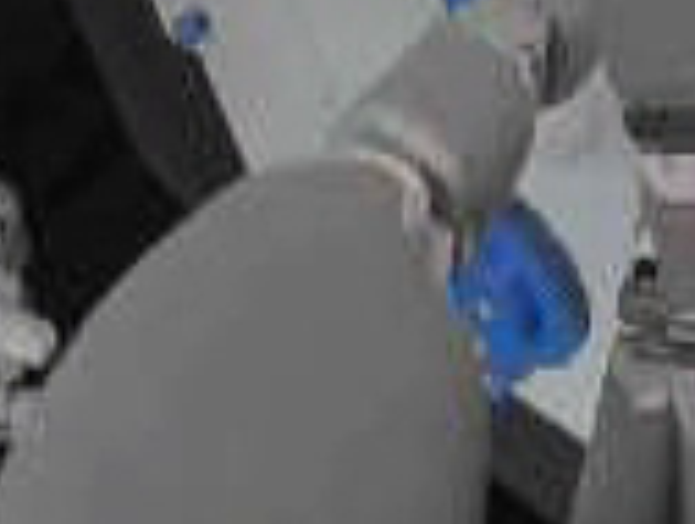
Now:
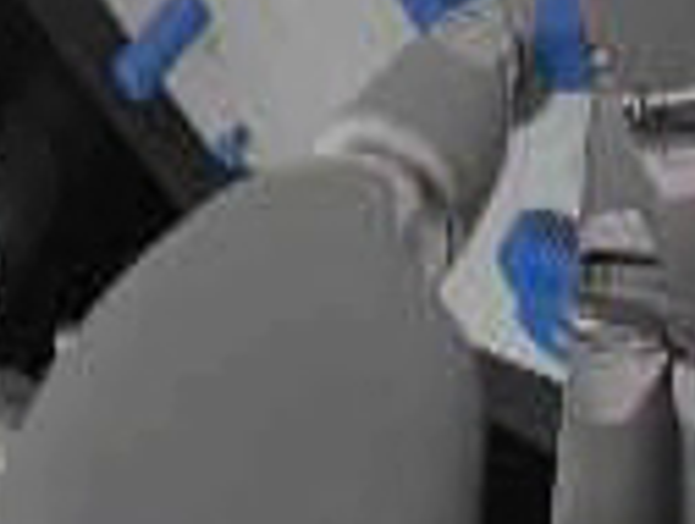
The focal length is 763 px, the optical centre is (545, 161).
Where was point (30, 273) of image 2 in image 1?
out of view
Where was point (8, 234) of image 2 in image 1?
out of view
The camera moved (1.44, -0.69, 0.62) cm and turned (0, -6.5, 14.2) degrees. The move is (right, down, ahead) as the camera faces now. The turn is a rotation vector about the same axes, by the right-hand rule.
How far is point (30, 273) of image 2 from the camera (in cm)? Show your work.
Match in image 1: out of view, so can't triangulate
Estimated depth ~ 114.3 cm
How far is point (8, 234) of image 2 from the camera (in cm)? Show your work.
Match in image 1: out of view, so can't triangulate
Estimated depth ~ 108.4 cm
